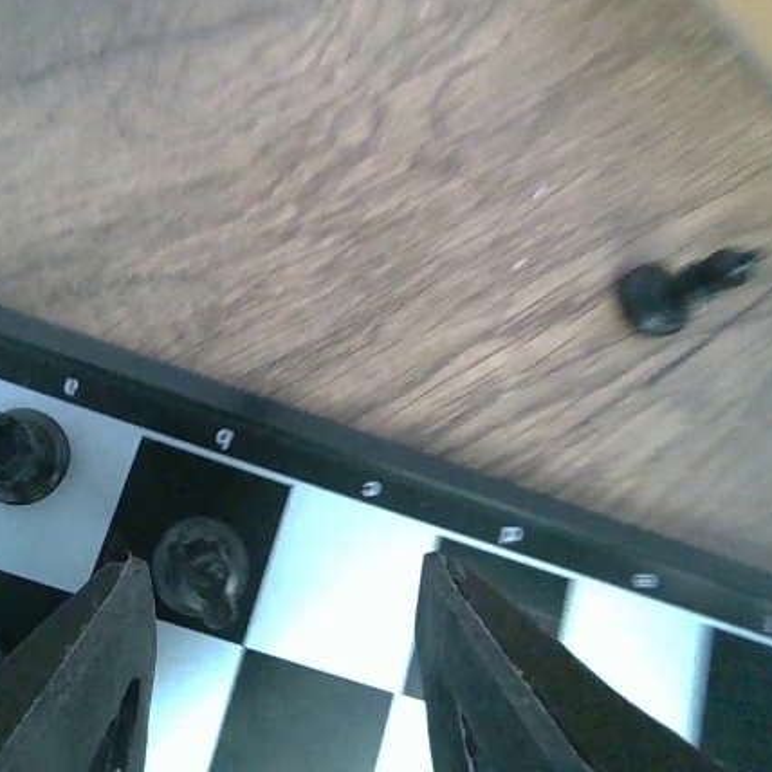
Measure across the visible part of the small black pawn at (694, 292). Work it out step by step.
Physical size: about 3.0 cm
Edges: (621, 306), (743, 283)
Size in the image = sqrt((743 - 621)^2 + (306 - 283)^2) = 124 px
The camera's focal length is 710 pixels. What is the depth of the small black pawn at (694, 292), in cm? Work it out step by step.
Distance from the camera = focal length * physical size / size in the image = 710 * 3.0 / 124 = 17.2 cm
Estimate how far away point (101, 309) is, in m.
0.160
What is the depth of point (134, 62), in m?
0.175
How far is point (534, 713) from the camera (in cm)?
5.8
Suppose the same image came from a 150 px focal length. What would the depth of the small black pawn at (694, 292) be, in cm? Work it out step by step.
Distance from the camera = focal length * physical size / size in the image = 150 * 3.0 / 124 = 3.6 cm
